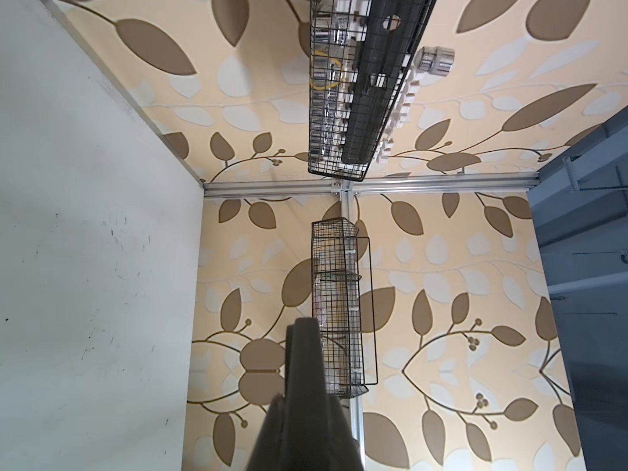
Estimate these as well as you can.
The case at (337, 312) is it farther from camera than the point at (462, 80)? yes
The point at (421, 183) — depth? 0.856 metres
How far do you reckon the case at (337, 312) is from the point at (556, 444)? 0.589 metres
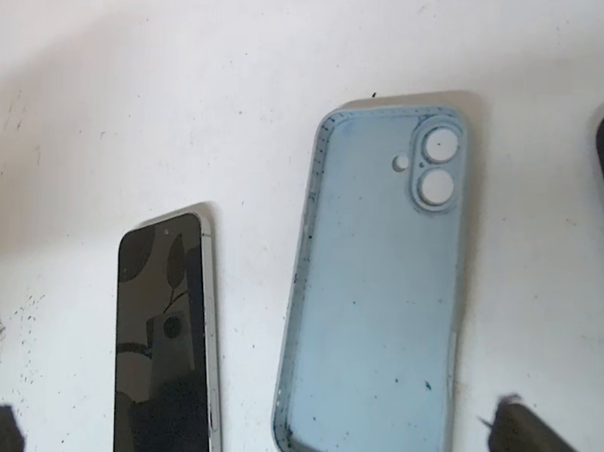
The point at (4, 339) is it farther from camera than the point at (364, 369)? yes
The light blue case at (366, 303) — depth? 0.234 metres
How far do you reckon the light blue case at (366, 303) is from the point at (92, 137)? 0.245 metres
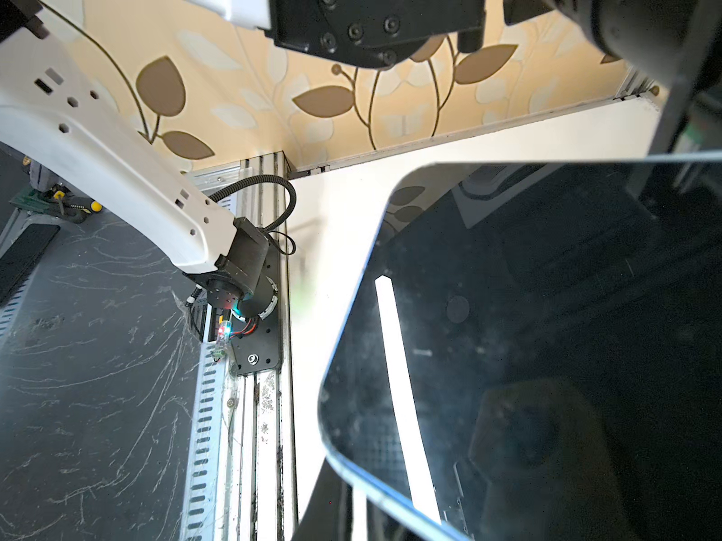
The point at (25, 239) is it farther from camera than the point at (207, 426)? yes
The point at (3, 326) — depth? 0.499 metres
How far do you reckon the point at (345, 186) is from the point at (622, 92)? 0.604 metres
